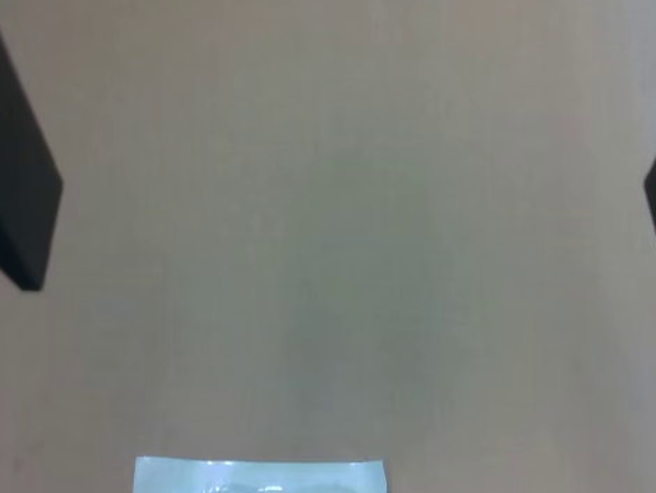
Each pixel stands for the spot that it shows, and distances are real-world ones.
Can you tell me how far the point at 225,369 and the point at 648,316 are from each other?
0.544 ft

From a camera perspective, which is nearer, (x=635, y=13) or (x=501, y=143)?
(x=501, y=143)

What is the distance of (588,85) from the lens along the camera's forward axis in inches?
15.72

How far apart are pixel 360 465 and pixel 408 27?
214 mm

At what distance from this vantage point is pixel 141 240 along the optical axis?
345 millimetres

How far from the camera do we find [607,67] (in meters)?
0.405

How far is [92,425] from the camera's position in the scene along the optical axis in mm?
305

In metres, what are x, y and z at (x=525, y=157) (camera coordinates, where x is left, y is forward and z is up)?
(-0.086, 0.376, 0.039)

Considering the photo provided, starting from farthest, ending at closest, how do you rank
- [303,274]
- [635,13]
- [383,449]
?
[635,13], [303,274], [383,449]

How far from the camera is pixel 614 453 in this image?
1.017 feet

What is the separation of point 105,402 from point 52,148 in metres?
0.118

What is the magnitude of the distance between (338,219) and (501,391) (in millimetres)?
96

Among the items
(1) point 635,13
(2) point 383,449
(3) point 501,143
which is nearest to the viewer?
(2) point 383,449

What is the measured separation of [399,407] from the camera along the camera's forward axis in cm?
31.4

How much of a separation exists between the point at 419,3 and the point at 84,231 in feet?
0.637

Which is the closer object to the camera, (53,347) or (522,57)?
(53,347)

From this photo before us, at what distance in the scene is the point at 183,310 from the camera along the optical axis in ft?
1.083

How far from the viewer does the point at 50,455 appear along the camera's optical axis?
0.299m

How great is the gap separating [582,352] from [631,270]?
4.5 cm

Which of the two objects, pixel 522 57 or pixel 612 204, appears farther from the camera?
pixel 522 57

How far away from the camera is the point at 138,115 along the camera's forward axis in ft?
1.238

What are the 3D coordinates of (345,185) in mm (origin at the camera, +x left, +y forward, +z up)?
(-7, 364, 26)

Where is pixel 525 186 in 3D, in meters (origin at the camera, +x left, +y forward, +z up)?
(-0.084, 0.368, 0.026)
